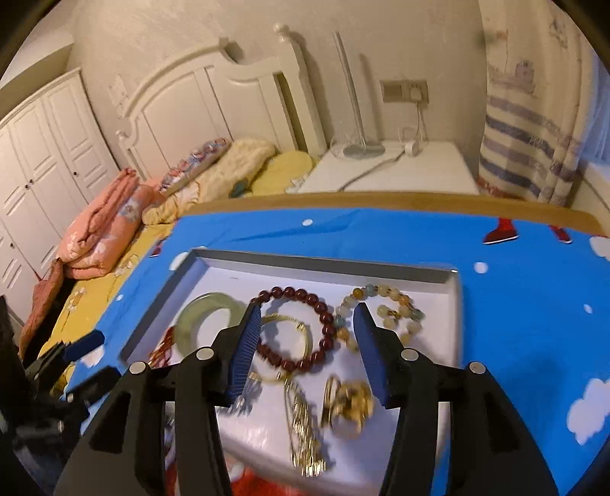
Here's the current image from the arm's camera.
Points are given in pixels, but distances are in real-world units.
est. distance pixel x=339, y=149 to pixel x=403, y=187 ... 39 centimetres
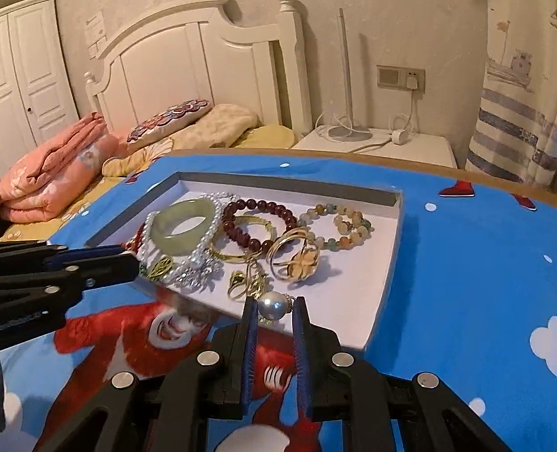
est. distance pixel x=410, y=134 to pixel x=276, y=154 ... 69 centimetres
